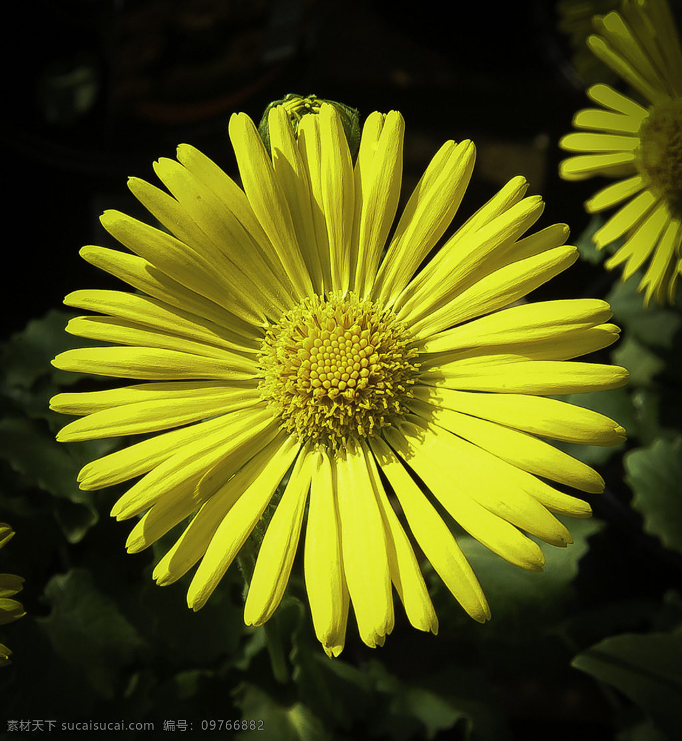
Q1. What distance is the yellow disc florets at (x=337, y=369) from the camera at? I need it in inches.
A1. 4.9 inches

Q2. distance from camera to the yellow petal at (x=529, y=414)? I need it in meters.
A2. 0.108 meters

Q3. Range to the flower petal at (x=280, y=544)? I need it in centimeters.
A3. 10.7 centimeters

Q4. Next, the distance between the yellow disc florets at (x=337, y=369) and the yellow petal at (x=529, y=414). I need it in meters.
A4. 0.025 meters

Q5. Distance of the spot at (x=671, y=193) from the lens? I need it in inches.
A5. 5.7 inches

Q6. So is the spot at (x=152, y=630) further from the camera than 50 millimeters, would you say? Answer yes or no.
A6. Yes

